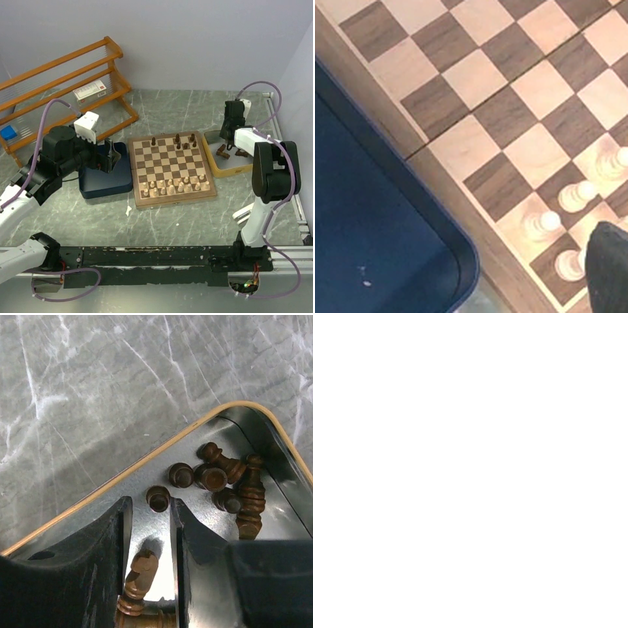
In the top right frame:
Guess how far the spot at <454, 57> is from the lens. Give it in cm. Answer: 39.0 cm from the camera.
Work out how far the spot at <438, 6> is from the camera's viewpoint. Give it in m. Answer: I'd say 0.397 m.
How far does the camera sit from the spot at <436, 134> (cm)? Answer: About 37.4 cm from the camera.
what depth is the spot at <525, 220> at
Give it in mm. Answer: Its depth is about 372 mm.
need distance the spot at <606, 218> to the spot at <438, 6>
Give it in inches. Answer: I get 6.4 in.
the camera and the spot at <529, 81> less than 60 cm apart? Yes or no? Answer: yes
